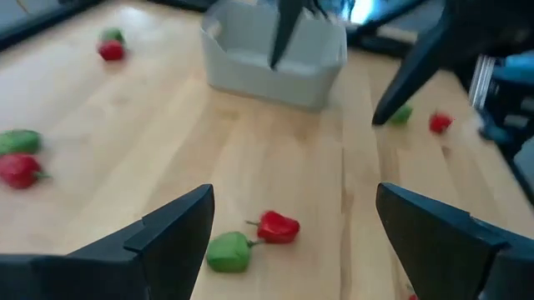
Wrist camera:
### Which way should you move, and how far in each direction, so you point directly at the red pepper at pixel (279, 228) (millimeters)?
2 left and 84 down

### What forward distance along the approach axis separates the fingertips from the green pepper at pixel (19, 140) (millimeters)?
147

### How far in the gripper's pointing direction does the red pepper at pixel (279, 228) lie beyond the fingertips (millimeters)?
98

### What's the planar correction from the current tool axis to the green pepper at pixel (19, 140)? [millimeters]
249 left and 20 down

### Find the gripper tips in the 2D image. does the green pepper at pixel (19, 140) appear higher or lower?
higher

